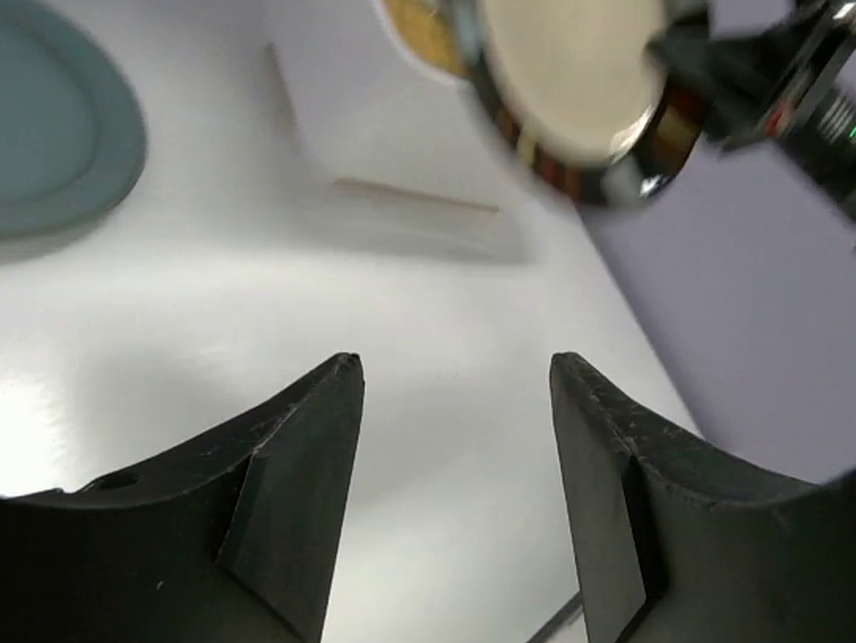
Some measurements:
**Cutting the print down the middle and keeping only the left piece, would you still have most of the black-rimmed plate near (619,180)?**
no

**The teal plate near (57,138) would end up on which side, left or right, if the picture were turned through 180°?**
right

